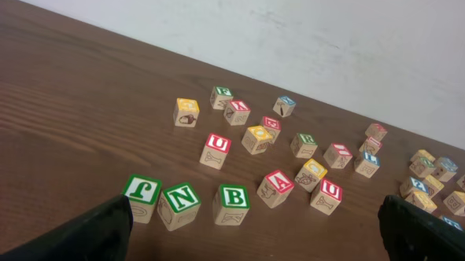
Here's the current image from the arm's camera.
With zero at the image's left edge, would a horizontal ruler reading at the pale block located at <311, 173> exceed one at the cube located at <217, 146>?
yes
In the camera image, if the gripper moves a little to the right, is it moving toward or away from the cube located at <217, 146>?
away from
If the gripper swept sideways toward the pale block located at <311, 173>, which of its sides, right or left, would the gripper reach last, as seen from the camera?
right
